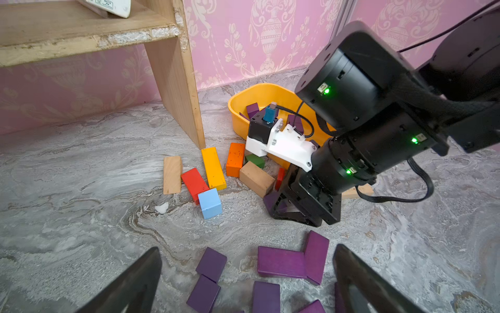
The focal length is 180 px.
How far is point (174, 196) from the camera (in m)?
0.305
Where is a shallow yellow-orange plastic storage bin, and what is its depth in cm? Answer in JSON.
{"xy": [264, 92], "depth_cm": 45.8}
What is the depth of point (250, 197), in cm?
31.1
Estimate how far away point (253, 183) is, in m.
0.304
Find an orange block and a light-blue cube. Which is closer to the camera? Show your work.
Orange block: at (237, 149), depth ≈ 34.5 cm
Light-blue cube: at (209, 198), depth ≈ 27.3 cm
Comparison: 27.3 < 34.5
Closer to the camera: light-blue cube
